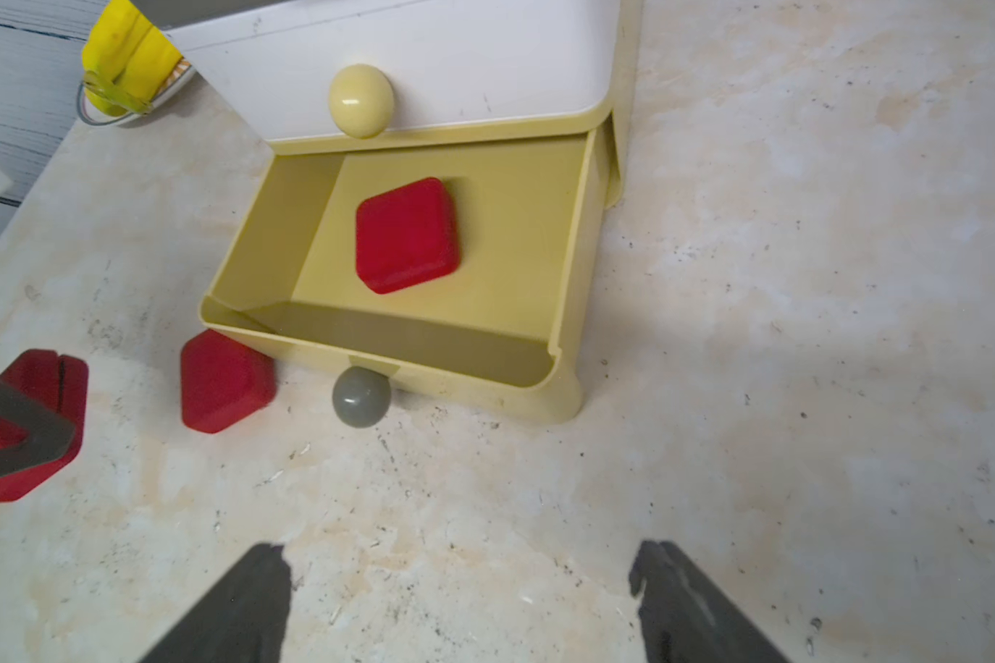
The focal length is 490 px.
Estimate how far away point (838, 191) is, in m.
0.228
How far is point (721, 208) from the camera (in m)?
0.244
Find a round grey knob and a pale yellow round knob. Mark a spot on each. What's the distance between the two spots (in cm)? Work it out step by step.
Round grey knob: pixel (362, 394), depth ~ 22.7 cm
Pale yellow round knob: pixel (362, 93), depth ~ 20.8 cm
Difference across the image ~ 12.5 cm
Depth difference = 22.7 - 20.8 = 1.9 cm
Total distance = sqrt(difference across the image**2 + depth difference**2) = sqrt(12.5**2 + 1.9**2) = 12.6 cm
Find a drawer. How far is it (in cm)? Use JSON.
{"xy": [473, 337], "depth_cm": 25.8}
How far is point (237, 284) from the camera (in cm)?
28.2
